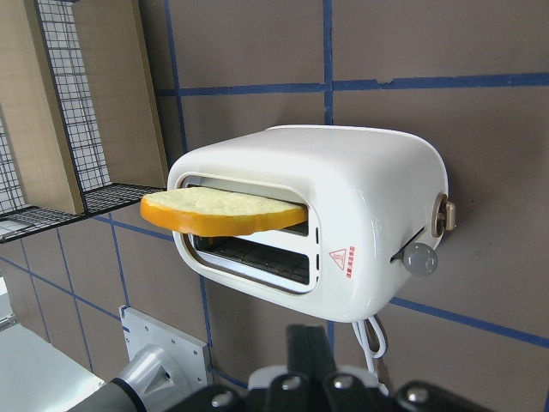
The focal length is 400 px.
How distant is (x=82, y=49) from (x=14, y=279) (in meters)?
0.947

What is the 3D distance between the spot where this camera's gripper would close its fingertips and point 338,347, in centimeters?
39.7

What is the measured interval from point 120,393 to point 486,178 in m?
0.679

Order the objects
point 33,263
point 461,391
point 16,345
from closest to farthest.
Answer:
point 461,391 < point 33,263 < point 16,345

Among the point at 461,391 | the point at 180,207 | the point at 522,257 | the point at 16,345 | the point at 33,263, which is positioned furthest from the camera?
the point at 16,345

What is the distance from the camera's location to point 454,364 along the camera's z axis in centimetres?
43.6

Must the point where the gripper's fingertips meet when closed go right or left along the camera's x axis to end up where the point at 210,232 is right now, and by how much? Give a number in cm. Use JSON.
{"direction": "left", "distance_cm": 5.5}

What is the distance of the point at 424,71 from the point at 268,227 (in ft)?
0.712

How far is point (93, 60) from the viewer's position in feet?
2.054

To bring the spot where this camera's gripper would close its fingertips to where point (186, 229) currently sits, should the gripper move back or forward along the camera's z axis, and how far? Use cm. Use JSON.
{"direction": "forward", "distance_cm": 10.2}

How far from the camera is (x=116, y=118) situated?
0.635 meters

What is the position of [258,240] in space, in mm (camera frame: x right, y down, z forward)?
(-17, 31, 330)

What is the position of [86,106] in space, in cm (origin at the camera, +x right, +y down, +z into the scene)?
(-33.0, -16.6, 67.5)

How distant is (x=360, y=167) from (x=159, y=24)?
1.337 feet

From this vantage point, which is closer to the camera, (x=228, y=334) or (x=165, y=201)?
(x=165, y=201)

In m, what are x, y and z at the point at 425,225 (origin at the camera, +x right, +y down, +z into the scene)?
(0.120, 0.018, 0.326)

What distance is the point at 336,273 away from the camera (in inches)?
11.36

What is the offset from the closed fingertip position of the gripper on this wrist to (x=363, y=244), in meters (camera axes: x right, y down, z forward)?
(0.046, -0.032, 0.110)

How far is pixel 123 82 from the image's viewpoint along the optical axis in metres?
0.600

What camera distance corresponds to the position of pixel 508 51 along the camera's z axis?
1.061 feet

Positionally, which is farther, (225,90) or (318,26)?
(225,90)

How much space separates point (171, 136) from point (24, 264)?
0.849 meters

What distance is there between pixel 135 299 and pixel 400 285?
66.1 centimetres

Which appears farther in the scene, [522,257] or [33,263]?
[33,263]

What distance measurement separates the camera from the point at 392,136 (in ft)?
1.240

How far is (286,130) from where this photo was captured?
0.429 metres

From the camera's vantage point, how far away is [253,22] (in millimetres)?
457
